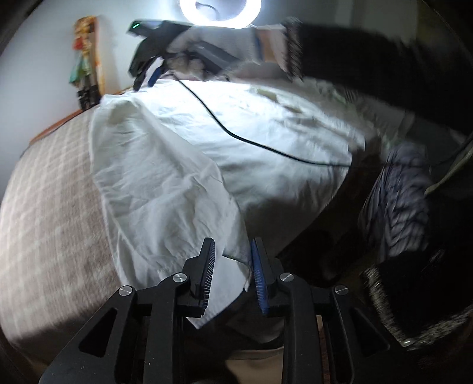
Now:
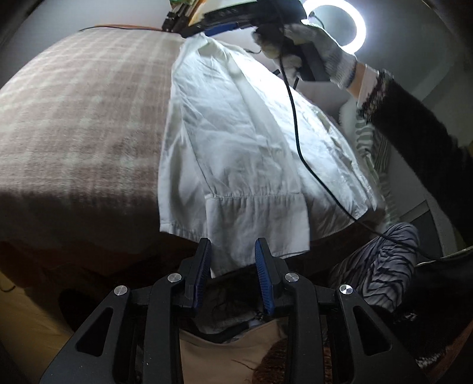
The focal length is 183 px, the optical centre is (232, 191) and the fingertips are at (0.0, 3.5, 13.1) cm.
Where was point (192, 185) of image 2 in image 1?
[145, 269]
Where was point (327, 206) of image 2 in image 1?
[297, 193]
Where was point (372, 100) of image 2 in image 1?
[291, 56]
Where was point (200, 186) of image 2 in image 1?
[149, 267]
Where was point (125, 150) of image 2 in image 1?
[93, 266]
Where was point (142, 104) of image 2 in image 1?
[87, 216]
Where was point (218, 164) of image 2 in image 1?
[154, 240]
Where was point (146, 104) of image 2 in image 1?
[89, 213]
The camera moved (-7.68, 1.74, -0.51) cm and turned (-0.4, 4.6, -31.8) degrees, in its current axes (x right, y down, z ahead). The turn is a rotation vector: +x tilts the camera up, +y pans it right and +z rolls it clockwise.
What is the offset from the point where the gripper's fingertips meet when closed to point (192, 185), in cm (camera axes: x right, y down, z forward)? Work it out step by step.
Match in image 1: (145, 269)
Lens distortion: too large to triangulate
Depth ≈ 12.3 cm
Right of the camera = (x - centre x) · depth / focal length = (192 - 232) · 12.3 / 183 = -2.7 cm
Down from the camera = (y - centre y) · depth / focal length = (185 - 191) · 12.3 / 183 = -0.4 cm
From the fingertips = (right, down, depth) - fingertips = (-2.7, -0.4, 12.3) - (0.0, 3.5, 13.1) = (-2.7, -3.9, -0.8) cm
Between the fingers? no
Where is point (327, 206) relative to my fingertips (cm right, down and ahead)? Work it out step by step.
Match in image 1: (297, 193)
Lens distortion: too large to triangulate
Depth ≈ 21.6 cm
Right of the camera ≈ 12.6 cm
Down from the camera ≈ 1.9 cm
From the fingertips = (right, down, depth) - fingertips = (12.6, 1.9, 21.6) - (0.0, 3.5, 13.1) = (12.6, -1.6, 8.5) cm
Between the fingers? no
